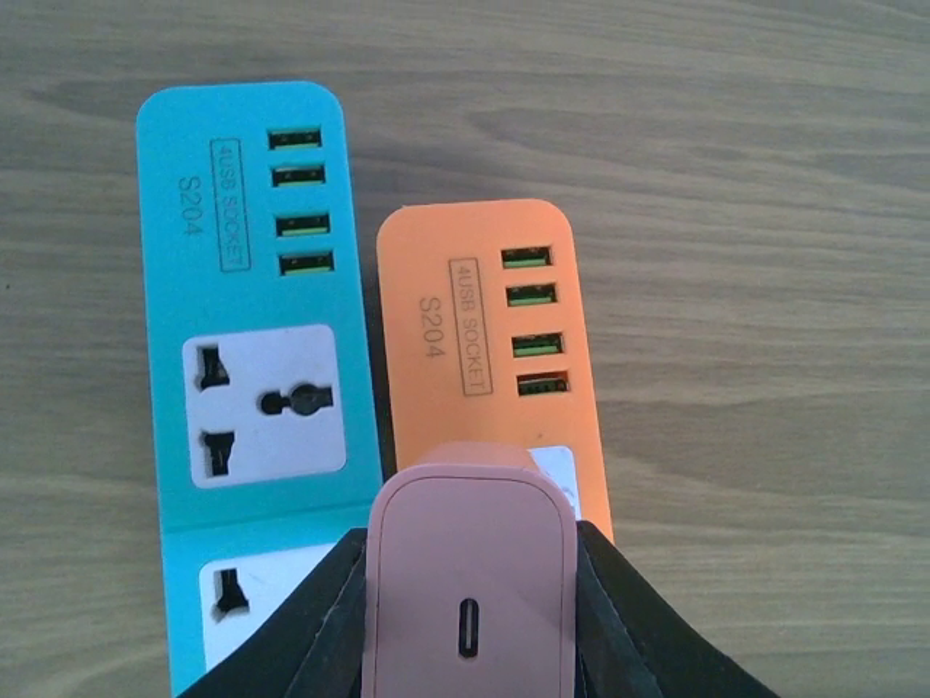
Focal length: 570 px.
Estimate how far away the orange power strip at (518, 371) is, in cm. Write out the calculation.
True span ≈ 4.8 cm
Edge pixels: (389, 387), (589, 363)
Span in the image = √((589 - 389)² + (387 - 363)²) = 201 px
Depth = focal length · true span / span in the image = 570 · 4.8 / 201 = 13.6 cm
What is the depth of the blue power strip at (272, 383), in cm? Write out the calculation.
True span ≈ 4.8 cm
Edge pixels: (151, 392), (370, 377)
Span in the image = √((370 - 151)² + (392 - 377)²) = 220 px
Depth = focal length · true span / span in the image = 570 · 4.8 / 220 = 12.4 cm
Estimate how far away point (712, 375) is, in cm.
17.5
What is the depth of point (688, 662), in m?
0.055
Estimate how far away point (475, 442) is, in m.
0.126
